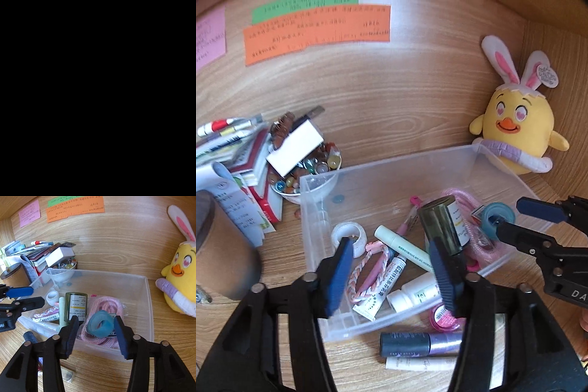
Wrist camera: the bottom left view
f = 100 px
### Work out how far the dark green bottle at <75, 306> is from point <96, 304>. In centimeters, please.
around 5.2 cm

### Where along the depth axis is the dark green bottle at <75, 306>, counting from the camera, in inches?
around 6.2 in

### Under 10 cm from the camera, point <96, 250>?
no

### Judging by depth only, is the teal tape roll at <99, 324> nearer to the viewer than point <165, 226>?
yes

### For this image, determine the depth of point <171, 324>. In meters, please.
around 0.178 m

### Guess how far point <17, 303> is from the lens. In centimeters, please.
around 9.8 cm

